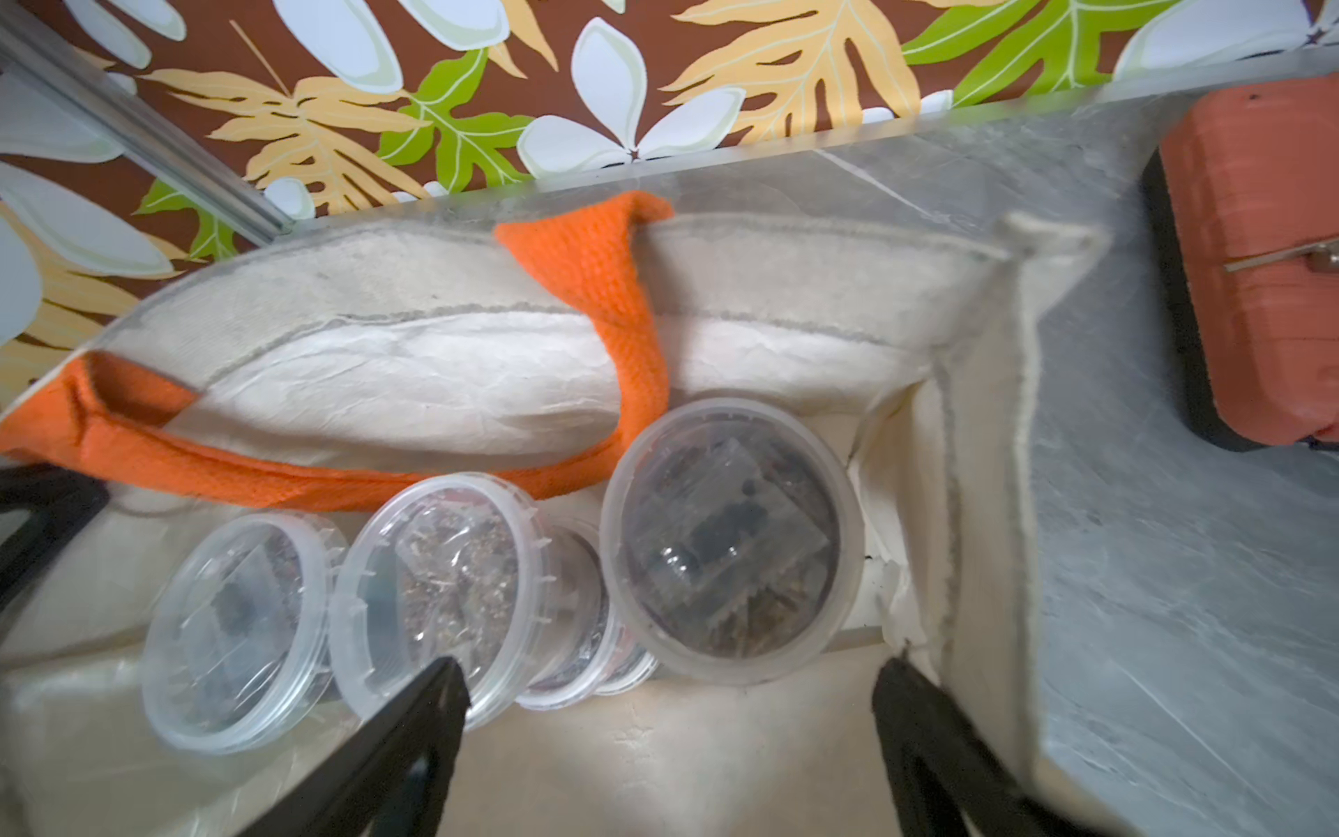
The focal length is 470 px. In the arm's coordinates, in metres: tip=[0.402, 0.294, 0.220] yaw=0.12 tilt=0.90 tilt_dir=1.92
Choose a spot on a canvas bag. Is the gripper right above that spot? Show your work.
Canvas bag: pixel (374, 344)
Going straight down, the gripper lands at: (765, 653)
Error right in the image ~ -0.098 m
Error up in the image ~ 0.088 m
Image right, in the arm's axes = (cos(yaw), sin(yaw)) = (cos(0.12), sin(0.12)) = (0.993, 0.120)
Image up, in the arm's axes = (-sin(yaw), cos(yaw)) = (-0.120, 0.993)
Move = error right * image right + error up * image up = -0.098 * (0.993, 0.120) + 0.088 * (-0.120, 0.993) = (-0.108, 0.076) m
Goal = tip + move = (0.402, 0.294) + (-0.108, 0.076) = (0.294, 0.370) m
Length of the move = sqrt((-0.108)**2 + 0.076**2) = 0.132 m
Lined up (within 0.02 m)? 0.132 >= 0.02, so no
